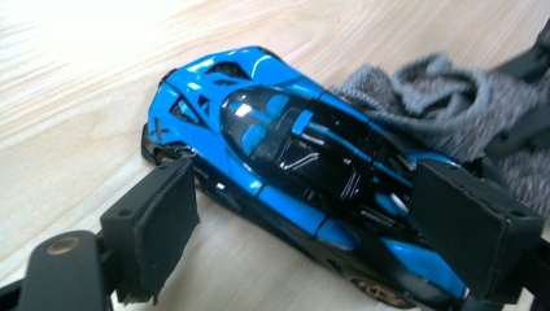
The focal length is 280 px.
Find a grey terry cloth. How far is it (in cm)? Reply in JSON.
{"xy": [449, 104], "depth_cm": 12.0}
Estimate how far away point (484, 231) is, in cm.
6.2
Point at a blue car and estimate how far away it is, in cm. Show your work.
Pixel: (300, 165)
Endpoints: (283, 239), (359, 112)
Apparent size = √((359 - 283)² + (239 - 112)²) = 148 px
True size ≈ 6.1 cm
Distance from the camera = focal length · true size / apparent size = 280 · 6.1 / 148 = 11.5 cm
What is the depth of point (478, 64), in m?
0.207
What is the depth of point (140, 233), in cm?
6.1
